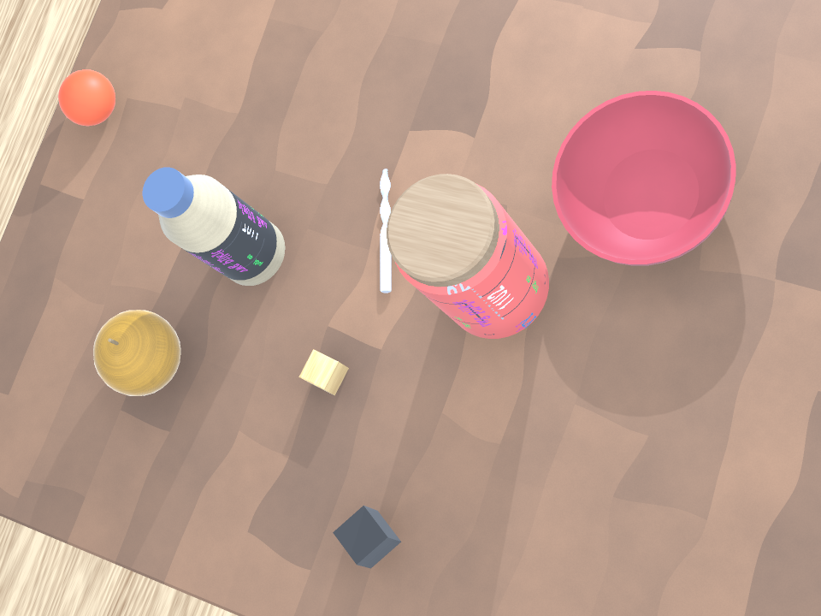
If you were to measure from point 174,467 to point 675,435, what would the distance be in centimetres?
35.3

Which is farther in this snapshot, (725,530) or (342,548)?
(342,548)

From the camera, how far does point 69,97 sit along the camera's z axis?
1.060 meters

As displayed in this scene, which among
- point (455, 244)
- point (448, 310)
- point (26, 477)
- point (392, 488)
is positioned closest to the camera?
point (455, 244)

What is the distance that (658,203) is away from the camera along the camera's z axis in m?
0.931

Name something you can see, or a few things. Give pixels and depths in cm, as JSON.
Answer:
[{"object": "bottle", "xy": [215, 226], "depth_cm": 92.3}, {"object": "jar", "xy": [467, 256], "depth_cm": 82.0}]

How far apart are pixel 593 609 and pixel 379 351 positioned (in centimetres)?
22.8

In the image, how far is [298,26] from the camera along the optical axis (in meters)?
1.061

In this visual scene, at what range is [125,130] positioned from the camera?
1.087 metres

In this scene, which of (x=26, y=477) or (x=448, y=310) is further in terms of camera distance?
(x=26, y=477)

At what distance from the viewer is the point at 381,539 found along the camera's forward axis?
0.907 meters

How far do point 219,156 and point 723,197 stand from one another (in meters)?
0.378

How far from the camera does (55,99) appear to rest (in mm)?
1891

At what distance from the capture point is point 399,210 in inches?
33.13

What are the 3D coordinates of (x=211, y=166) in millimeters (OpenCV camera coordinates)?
(-149, -106, 1054)

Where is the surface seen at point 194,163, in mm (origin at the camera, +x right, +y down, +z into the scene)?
(-162, -108, 1059)

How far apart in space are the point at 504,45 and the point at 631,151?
12.9 centimetres

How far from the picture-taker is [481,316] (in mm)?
887
